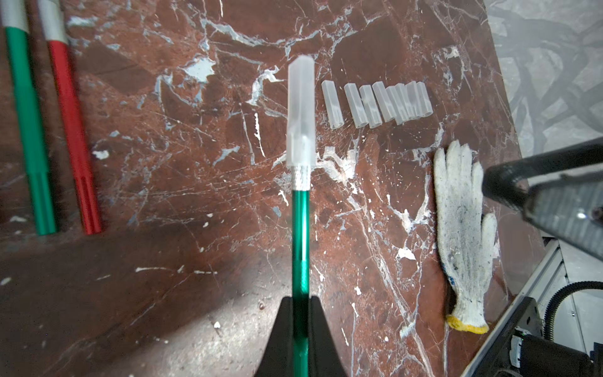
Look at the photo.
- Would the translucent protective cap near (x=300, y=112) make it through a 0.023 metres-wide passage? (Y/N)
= Y
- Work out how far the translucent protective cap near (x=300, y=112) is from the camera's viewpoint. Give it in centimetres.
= 8.2
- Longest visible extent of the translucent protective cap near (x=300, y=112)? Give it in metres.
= 0.042
